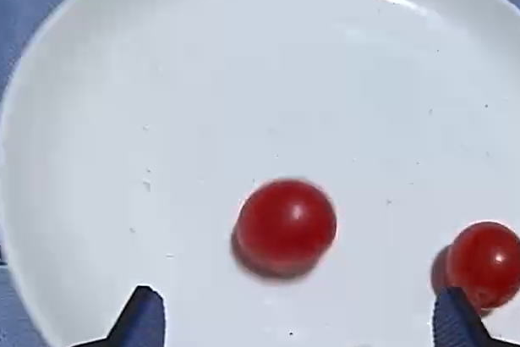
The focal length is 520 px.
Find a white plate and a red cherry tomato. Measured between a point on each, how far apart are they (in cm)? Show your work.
White plate: at (218, 62), depth: about 22.4 cm
Red cherry tomato: at (284, 230), depth: about 16.1 cm
Offset across the image: about 7.3 cm
Depth offset = 22.4 - 16.1 = 6.3 cm
Total distance = sqrt(offset across the image^2 + depth offset^2) = sqrt(7.3^2 + 6.3^2) = 9.6 cm
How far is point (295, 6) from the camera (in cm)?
24.7
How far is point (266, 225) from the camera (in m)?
0.16
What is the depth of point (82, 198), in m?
0.17
